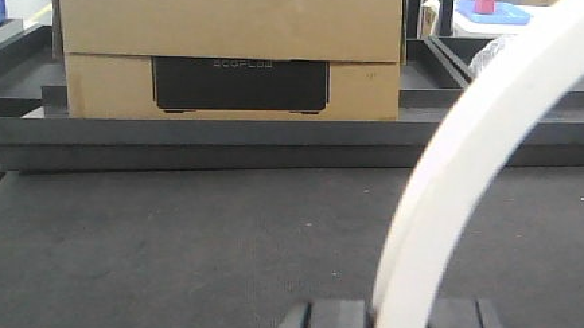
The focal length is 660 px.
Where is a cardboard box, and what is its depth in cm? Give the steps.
Pixel: (172, 39)
Opposite edges: (64, 36), (403, 40)
Size in the image = sqrt((403 - 64)**2 + (40 - 36)**2) = 339 px
Actual size ~ 44.6 cm
Depth = focal length * actual size / size in the image = 660 * 44.6 / 339 = 86.8 cm
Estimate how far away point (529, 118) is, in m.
0.09
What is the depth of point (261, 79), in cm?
92.9
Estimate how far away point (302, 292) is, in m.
0.69
